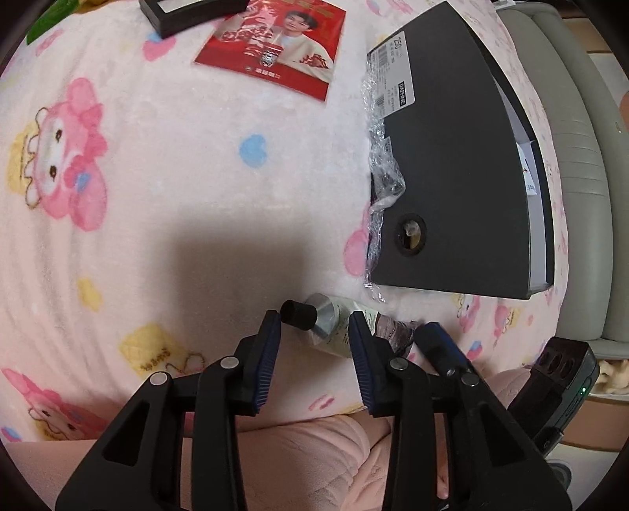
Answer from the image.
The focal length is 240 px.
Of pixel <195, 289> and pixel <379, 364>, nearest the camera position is pixel <379, 364>.
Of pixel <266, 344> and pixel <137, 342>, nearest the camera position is pixel <266, 344>.
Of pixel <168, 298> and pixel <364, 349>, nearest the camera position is pixel <364, 349>.
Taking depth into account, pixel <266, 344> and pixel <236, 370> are 18mm apart.
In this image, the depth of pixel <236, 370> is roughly 68mm.
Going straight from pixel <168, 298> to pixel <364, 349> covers 118mm.
